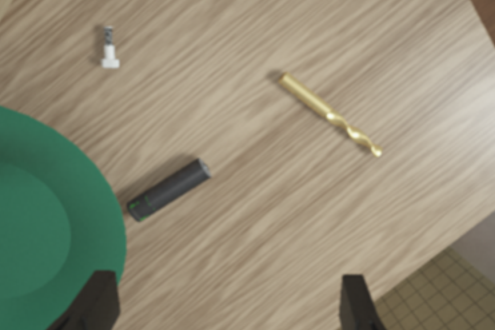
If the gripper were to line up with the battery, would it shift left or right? Left.
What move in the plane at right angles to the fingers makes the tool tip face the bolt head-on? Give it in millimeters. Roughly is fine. Left by 72 millimetres and up by 71 millimetres.
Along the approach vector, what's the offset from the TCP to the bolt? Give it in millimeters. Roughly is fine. About 104 millimetres.
